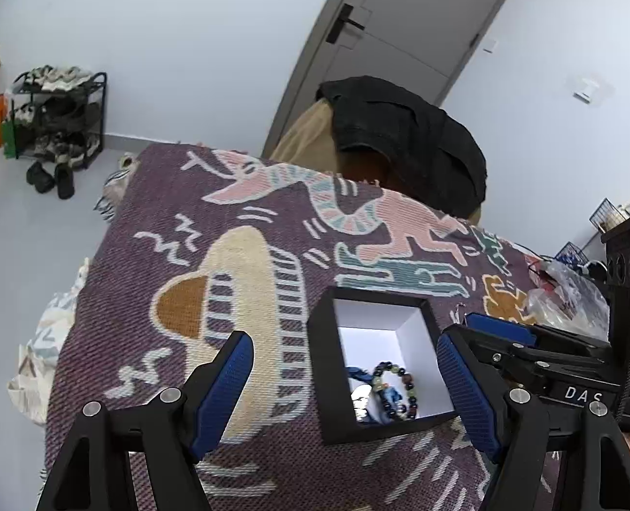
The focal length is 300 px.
Estimate depth: the plastic bags @ (565,301). Measure in cm.
Answer: 43.7 centimetres.
Can you tell how far the box @ (375,305) is from the camera (cm)?
Answer: 26.6 centimetres.
Compute the norm of the vector from the box @ (375,305) to the jewelry @ (382,390). Measure in cm.
Answer: 7.7 centimetres.
Is the spot at pixel (517,262) set back farther from the camera than the jewelry @ (382,390)?
Answer: Yes.
What's the distance to the spot at pixel (364,257) from the camera position (cm)?
Answer: 38.0 centimetres.
Checking: how far is the spot at pixel (465,498) from my camera right now (cm)?
Answer: 18.3 centimetres.
Does the spot at pixel (276,8) or the spot at pixel (334,70) sit farther from the camera?
Answer: The spot at pixel (334,70).
What's the as-the-crow-flies distance from the spot at pixel (276,8) to the plastic bags @ (565,301) (cm)?
Answer: 162.2 centimetres.
